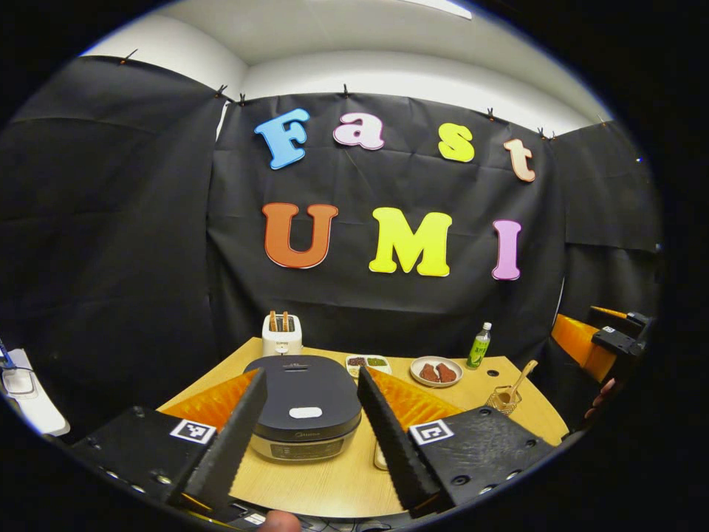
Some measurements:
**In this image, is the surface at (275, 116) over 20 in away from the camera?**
Yep

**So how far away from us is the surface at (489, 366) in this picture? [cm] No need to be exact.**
73

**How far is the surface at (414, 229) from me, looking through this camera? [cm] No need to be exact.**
92

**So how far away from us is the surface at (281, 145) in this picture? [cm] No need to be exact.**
85

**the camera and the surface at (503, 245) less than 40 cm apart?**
Nope

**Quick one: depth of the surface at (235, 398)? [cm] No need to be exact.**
9

